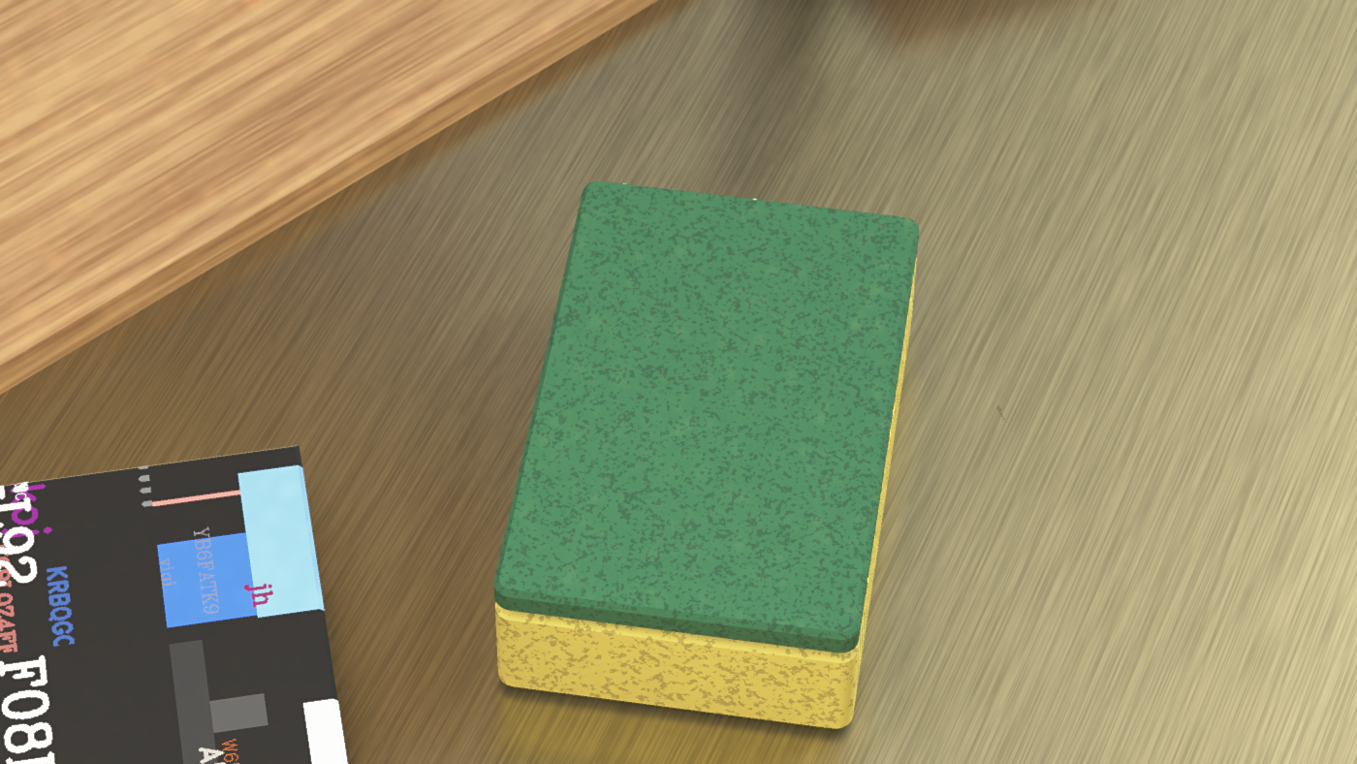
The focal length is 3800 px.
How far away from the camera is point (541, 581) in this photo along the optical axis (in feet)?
2.201

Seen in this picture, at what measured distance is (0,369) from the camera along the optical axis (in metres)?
0.731

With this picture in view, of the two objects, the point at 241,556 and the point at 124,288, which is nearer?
the point at 241,556

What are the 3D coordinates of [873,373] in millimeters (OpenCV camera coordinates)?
(36, -2, 701)

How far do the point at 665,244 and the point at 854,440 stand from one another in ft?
0.192

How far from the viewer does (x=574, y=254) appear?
0.719 metres

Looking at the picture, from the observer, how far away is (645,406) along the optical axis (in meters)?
0.696

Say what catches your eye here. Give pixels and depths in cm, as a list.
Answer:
- sponge [709, 456]: 68.9 cm

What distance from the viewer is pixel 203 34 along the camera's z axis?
787 mm

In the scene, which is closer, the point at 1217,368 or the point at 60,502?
the point at 60,502

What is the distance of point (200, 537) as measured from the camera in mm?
680

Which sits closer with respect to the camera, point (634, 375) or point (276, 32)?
point (634, 375)

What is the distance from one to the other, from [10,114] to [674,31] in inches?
5.48

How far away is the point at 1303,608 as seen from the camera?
0.706 metres

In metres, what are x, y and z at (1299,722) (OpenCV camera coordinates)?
(0.113, 0.062, 0.690)

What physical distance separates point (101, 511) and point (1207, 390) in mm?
215

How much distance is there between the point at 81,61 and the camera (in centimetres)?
78.2

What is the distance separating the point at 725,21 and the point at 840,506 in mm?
156
